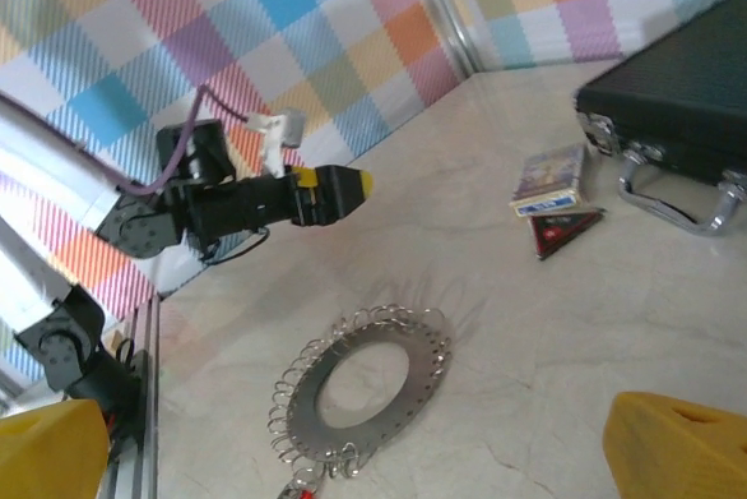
**Question:** What lateral offset separates the round silvery disc at (423, 341) from the gripper's fingertips?
**Answer:** Right by 6 cm

**Question:** How far in the gripper's pointing direction does the round silvery disc at (423, 341) lie beyond the fingertips?
**Answer:** Approximately 25 cm

